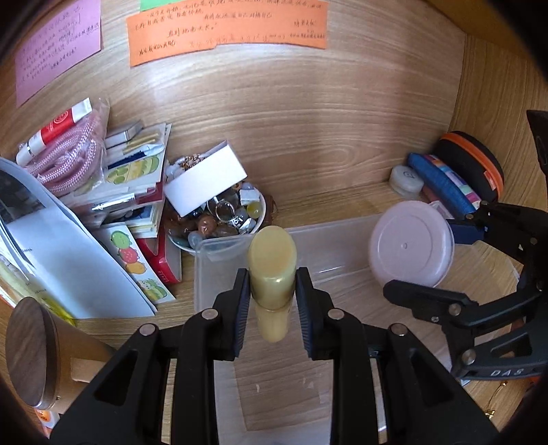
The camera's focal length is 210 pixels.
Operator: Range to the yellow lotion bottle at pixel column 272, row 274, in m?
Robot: Close to 0.094 m.
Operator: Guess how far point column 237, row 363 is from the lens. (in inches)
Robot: Point column 237, row 363 sits about 6.1 in away.
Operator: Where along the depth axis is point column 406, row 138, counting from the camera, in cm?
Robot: Somewhere near 29.4 cm.
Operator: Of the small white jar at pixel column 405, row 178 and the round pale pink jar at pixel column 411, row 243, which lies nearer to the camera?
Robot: It looks like the round pale pink jar is nearer.
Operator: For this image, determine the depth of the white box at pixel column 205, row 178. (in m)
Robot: About 0.171 m from the camera.
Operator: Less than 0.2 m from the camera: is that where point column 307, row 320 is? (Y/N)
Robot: Y
